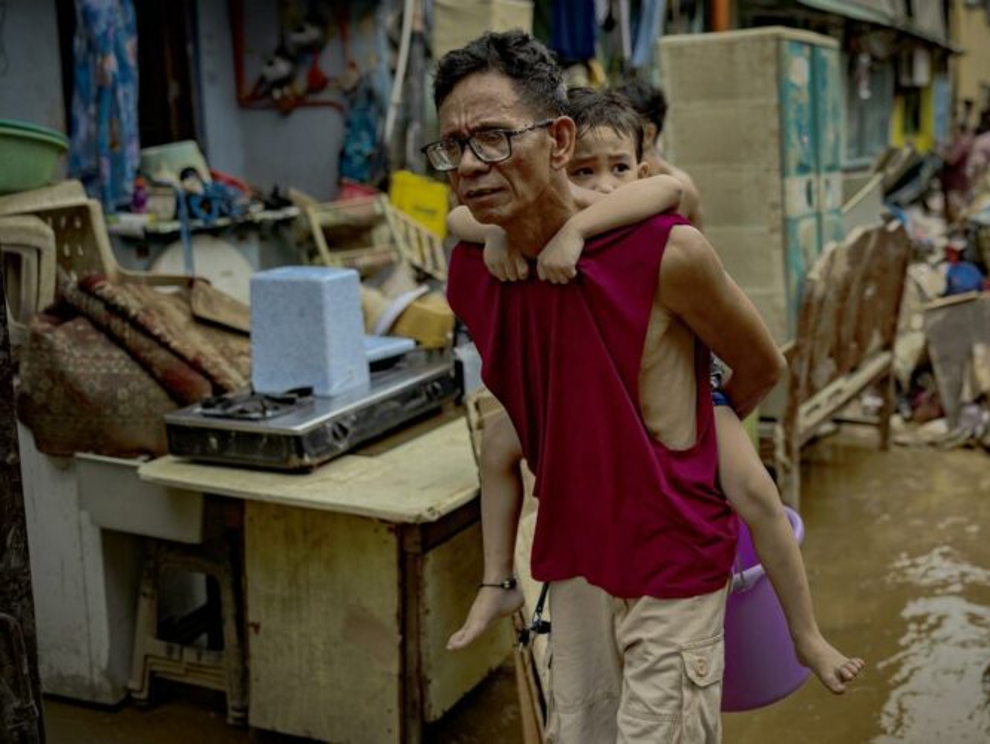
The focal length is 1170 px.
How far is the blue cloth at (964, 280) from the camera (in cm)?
800.8
